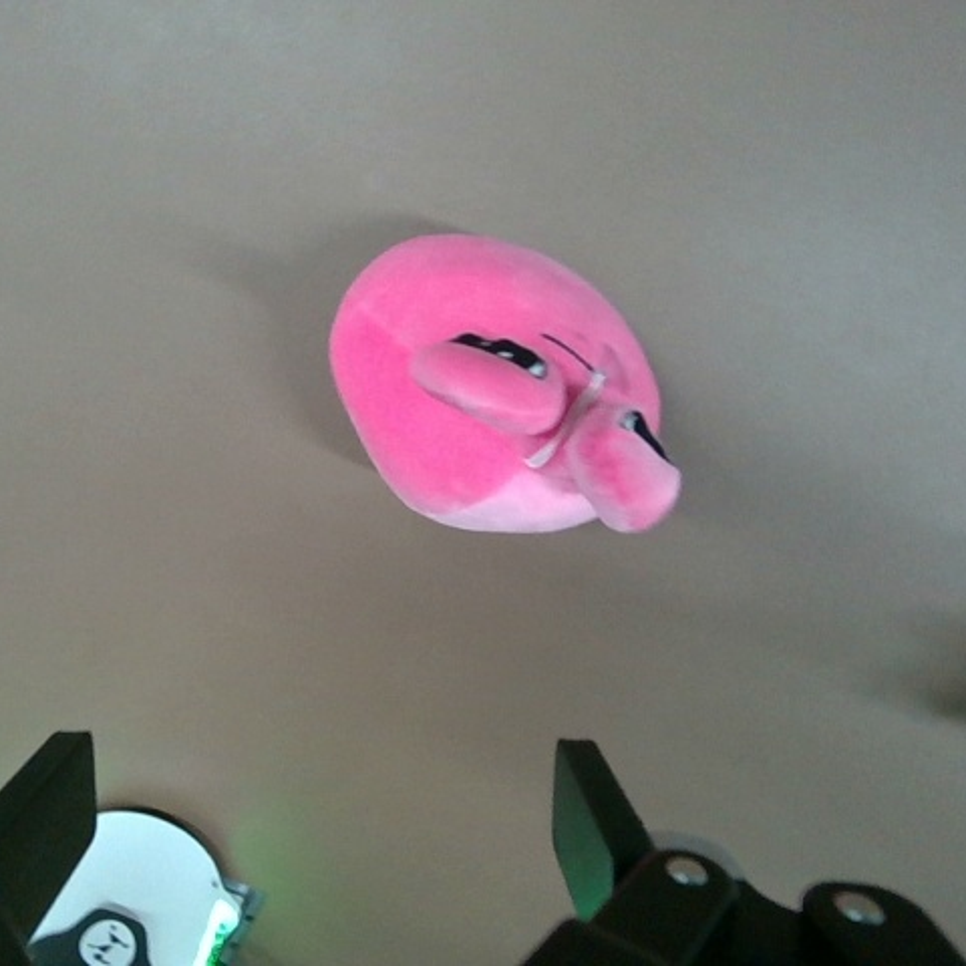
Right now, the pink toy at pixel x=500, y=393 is 17.2 centimeters from the gripper tips.
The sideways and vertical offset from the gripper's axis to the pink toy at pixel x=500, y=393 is 5.7 centimeters to the right and 8.7 centimeters up.
